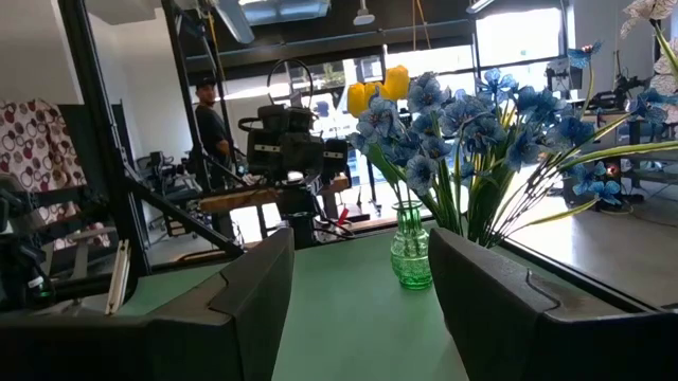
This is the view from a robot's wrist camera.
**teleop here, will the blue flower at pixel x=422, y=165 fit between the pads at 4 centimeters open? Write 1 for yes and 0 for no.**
1

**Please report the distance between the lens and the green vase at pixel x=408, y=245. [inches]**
20.8 inches

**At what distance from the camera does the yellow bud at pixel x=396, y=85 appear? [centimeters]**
43.2 centimeters

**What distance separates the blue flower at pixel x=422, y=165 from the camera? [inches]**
11.0 inches

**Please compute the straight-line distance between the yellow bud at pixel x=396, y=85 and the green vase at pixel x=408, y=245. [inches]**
9.4 inches

